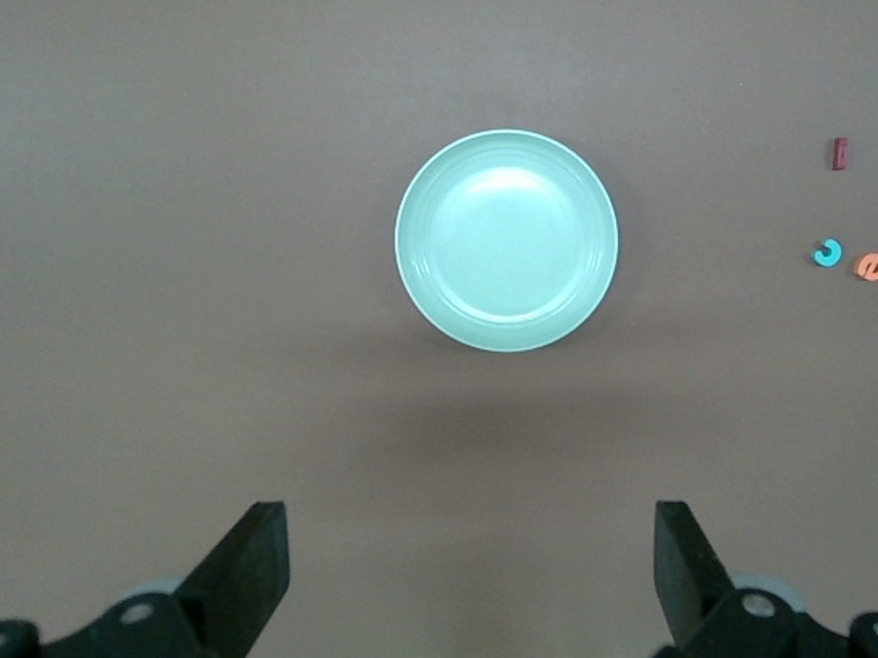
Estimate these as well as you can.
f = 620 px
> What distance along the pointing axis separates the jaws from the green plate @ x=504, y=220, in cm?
41.2
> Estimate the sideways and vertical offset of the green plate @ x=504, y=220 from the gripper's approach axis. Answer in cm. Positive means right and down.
(0.3, -8.0)
